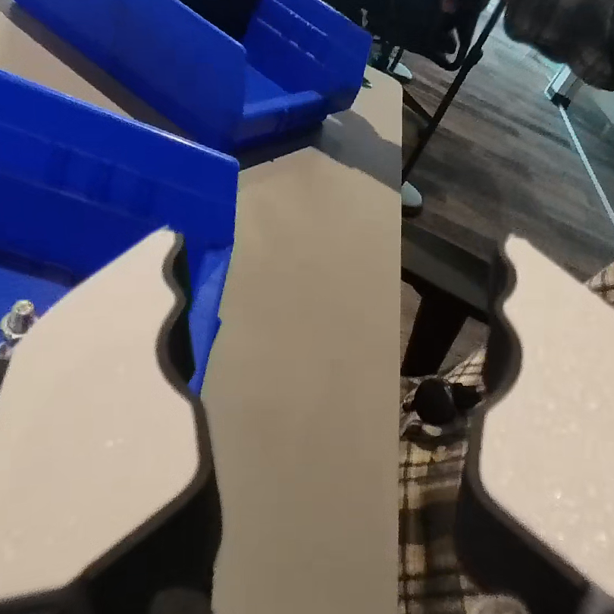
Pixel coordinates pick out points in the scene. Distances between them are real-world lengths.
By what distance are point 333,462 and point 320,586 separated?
0.231ft

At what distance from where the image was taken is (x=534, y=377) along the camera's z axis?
0.086m

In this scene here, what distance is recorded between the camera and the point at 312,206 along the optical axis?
532 mm

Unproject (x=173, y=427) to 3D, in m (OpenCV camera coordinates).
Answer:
(-0.017, 0.015, 0.081)

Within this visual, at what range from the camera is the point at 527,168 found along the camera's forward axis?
3.052 m

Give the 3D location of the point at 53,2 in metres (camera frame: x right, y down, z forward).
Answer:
(-0.224, -0.274, 0.555)

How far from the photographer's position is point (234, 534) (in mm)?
296

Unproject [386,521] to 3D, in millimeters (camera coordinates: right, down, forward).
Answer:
(45, 115, 332)

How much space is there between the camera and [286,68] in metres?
0.669

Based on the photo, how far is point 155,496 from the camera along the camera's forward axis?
7.2 cm

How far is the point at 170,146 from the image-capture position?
0.329m

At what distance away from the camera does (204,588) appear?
263 millimetres

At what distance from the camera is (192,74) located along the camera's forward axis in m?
0.499
